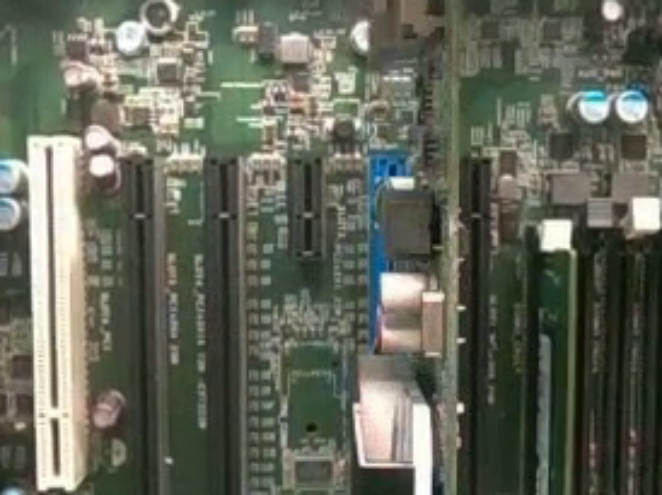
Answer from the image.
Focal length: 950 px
What's the depth to the gpu at (x=392, y=488)? No need to be exact. -> 12 cm
What is the Euclidean distance between the point at (x=614, y=341) and the motherboard at (x=281, y=353)? No need to be exact. -> 8 cm
Find the real distance, not the image one, between the point at (x=146, y=119) and the gpu at (x=392, y=488). No need to be exact. -> 14 cm
How far away from the viewer does the motherboard at (x=281, y=353) sit? No need to be exact. -> 24 cm
How far off is the point at (x=228, y=315) from whoever took this picture? No need to be exact. -> 24 cm
How far is it from the point at (x=225, y=375) over to the point at (x=559, y=423)? No need to be exact. -> 8 cm
please estimate depth for the point at (x=1, y=114)
No need to be exact. -> 24 cm
